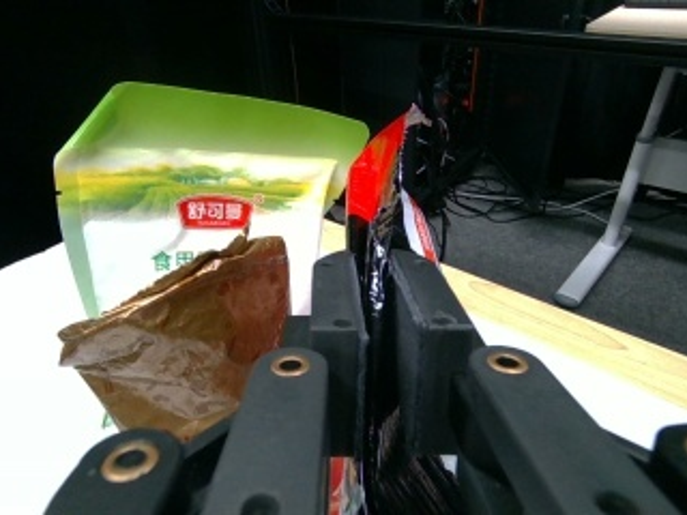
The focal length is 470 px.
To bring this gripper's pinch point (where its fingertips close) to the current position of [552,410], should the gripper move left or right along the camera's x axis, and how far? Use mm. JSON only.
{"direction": "right", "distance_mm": 21}

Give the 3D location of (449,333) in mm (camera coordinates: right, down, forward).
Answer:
(17, 12, 75)

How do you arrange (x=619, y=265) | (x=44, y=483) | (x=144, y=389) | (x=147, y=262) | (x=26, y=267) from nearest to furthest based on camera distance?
(x=144, y=389) < (x=147, y=262) < (x=44, y=483) < (x=26, y=267) < (x=619, y=265)

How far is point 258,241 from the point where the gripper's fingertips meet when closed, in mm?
75

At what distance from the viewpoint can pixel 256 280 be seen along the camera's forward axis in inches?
7.00

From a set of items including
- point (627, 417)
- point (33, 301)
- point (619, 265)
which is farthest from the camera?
point (619, 265)

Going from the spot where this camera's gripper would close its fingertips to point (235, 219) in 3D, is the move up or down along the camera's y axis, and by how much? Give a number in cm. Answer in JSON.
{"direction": "up", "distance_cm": 2.8}

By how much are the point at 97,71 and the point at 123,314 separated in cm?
119.9

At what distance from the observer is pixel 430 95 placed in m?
1.704

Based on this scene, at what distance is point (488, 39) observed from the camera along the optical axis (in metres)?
0.950

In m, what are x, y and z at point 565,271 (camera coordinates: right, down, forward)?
(0.719, 0.045, 1.530)

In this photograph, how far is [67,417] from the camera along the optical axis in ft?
1.041

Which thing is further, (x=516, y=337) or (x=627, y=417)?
(x=516, y=337)

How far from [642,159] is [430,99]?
710mm

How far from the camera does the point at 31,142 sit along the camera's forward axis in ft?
3.430

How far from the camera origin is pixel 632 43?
0.818m

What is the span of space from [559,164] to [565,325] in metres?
1.586

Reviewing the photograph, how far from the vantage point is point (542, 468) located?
5.0cm

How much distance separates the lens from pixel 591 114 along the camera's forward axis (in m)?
1.780

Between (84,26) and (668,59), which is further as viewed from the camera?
(84,26)

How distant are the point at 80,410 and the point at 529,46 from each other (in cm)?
95.5

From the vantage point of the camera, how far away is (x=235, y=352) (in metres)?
0.178

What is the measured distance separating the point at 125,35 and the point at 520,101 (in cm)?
134.7

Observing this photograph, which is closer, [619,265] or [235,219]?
[235,219]

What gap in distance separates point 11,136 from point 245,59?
0.654 meters

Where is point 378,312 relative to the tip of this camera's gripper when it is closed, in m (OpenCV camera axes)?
(0.002, 0.004, -0.019)

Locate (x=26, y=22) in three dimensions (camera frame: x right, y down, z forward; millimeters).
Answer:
(-677, -503, 969)
